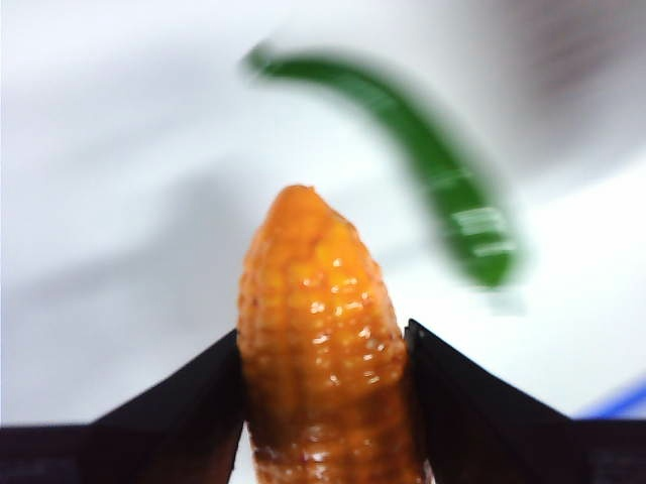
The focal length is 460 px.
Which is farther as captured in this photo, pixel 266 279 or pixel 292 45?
pixel 292 45

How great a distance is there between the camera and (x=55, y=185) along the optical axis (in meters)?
0.20

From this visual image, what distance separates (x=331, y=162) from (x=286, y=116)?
0.03 m

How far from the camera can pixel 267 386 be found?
3.88 inches

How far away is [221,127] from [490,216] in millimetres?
135

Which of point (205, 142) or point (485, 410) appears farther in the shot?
point (205, 142)

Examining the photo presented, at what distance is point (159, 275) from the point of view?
0.21m

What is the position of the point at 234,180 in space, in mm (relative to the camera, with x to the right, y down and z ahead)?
(-46, -29, 218)

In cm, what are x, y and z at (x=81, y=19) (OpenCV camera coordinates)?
(-11.0, -9.9, 20.3)

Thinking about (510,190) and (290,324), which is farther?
(510,190)

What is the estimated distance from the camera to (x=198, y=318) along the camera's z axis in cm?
21.3

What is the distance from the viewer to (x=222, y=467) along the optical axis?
103 millimetres

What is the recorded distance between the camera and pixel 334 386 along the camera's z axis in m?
0.10

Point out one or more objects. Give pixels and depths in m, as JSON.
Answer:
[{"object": "corn", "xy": [325, 353], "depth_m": 0.095}]

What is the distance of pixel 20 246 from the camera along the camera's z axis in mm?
199

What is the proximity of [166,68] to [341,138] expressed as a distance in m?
0.09

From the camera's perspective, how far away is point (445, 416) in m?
0.10

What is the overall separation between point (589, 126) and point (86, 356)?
0.28 m
